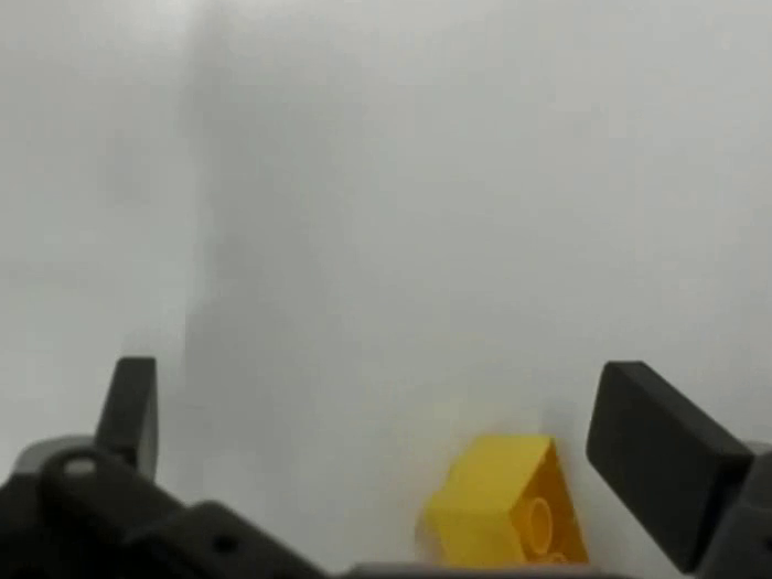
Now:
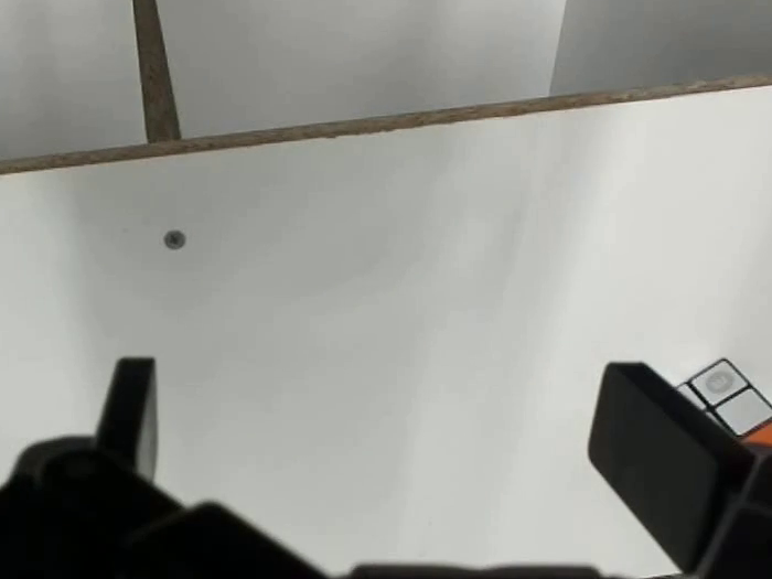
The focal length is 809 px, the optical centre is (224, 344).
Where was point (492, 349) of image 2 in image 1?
[652, 197]
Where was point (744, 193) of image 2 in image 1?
out of view
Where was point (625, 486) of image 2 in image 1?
on the gripper
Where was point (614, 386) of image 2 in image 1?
on the gripper
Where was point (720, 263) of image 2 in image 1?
out of view
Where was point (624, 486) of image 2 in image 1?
on the gripper
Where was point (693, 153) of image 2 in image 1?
out of view
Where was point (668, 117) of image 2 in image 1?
out of view
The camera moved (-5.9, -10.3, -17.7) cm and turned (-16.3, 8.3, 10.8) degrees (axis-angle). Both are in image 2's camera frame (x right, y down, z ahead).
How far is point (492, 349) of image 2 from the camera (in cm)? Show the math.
Same point in image 1: (652, 197)
Lens distortion: small
With the camera's turn undone = (652, 197) rotated by (16.3, -8.3, -10.8) degrees = (491, -116)
Parallax in y = -116 - 349 = -465 px
Pixels from centre = -116 - 344 = -460 px
Depth = (focal length * move down - pixels from centre * move ahead) / parallax = (809 * (-10.3) - (-460) * (-17.7)) / (-465) = (-8332.7 - 8142) / (-465) = -16474.7 / (-465) = 35.4 cm
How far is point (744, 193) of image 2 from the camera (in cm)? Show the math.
Same point in image 1: out of view, so can't triangulate
Estimated depth ≈ 32.0 cm
